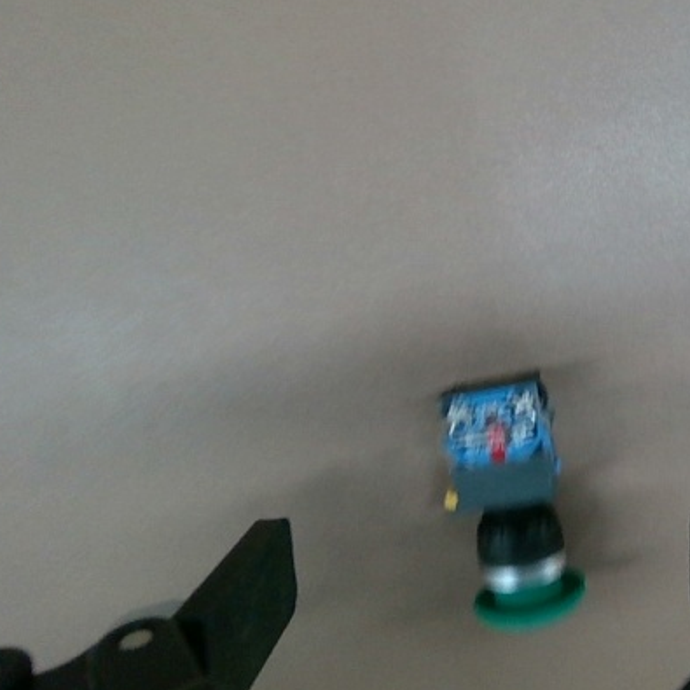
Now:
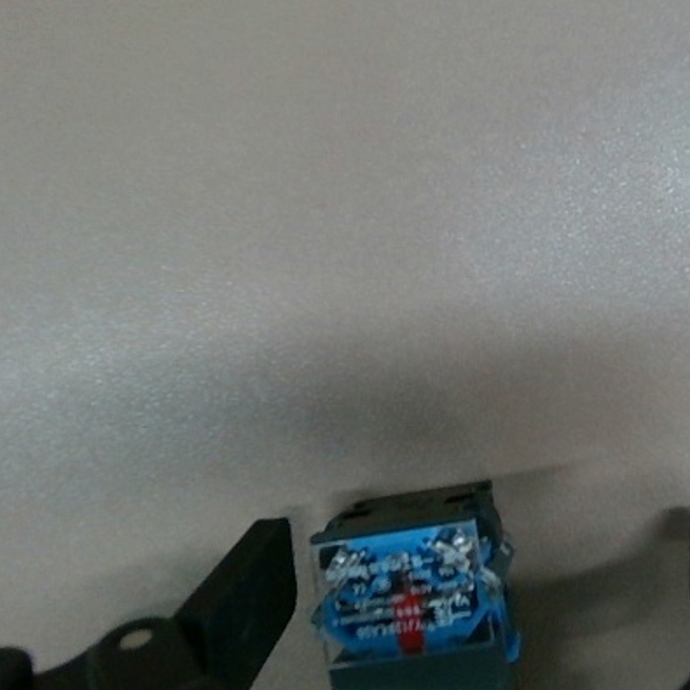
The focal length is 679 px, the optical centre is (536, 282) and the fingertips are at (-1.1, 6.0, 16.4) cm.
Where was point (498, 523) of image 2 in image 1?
[547, 393]
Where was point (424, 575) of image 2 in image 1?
[505, 419]
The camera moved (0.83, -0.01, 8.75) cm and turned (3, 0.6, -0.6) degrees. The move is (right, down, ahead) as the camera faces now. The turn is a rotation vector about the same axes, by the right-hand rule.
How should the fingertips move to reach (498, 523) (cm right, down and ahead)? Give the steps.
In image 1: (547, 393)
Lens distortion: small
Corrected for the turn = (547, 393) rotated by (-3, -0.6, 0.6) degrees = (539, 430)
Shift in y = 430 - 523 = -93 px
Pixels from centre = 430 - 282 = 148 px
Depth = (focal length * move down - pixels from centre * move ahead) / shift = (679 * (-0.01) - 148 * 8.75) / (-93) = (-6.79 - 1295) / (-93) = -1301.79 / (-93) = 14.0 cm
Right of the camera = (x - centre x) * depth / focal length = (498 - 536) * 14.0 / 679 = -0.8 cm
Down from the camera = (y - centre y) * depth / focal length = (523 - 282) * 14.0 / 679 = 5.0 cm
Offset = (right, down, depth) - fingertips = (-0.8, 5.0, 14.0) - (-1.1, 6.0, 16.4) = (0.3, -1.0, -2.4) cm
Between the fingers? maybe
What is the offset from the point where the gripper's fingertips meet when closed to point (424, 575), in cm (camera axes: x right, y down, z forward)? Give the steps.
In image 1: (505, 419)
Lens distortion: small
Corrected for the turn = (505, 419) rotated by (-3, -0.6, 0.6) degrees = (496, 456)
Shift in y = 456 - 575 = -119 px
Pixels from centre = 456 - 282 = 174 px
Depth = (focal length * move down - pixels from centre * move ahead) / shift = (679 * (-0.01) - 174 * 8.75) / (-119) = (-6.79 - 1522.5) / (-119) = -1529.29 / (-119) = 12.9 cm
Right of the camera = (x - centre x) * depth / focal length = (424 - 536) * 12.9 / 679 = -2.1 cm
Down from the camera = (y - centre y) * depth / focal length = (575 - 282) * 12.9 / 679 = 5.6 cm
Offset = (right, down, depth) - fingertips = (-2.1, 5.6, 12.9) - (-1.1, 6.0, 16.4) = (-1.0, -0.4, -3.5) cm
Between the fingers? maybe
